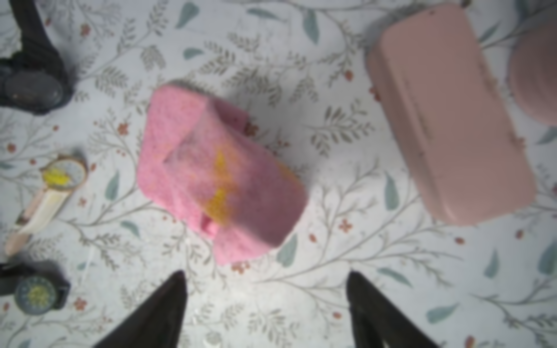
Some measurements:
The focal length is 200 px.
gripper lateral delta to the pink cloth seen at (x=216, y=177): Left by 0.039 m
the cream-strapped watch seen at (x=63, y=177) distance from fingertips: 0.237 m
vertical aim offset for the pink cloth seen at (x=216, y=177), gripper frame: Up by 0.022 m
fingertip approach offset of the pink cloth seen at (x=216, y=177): 0.059 m
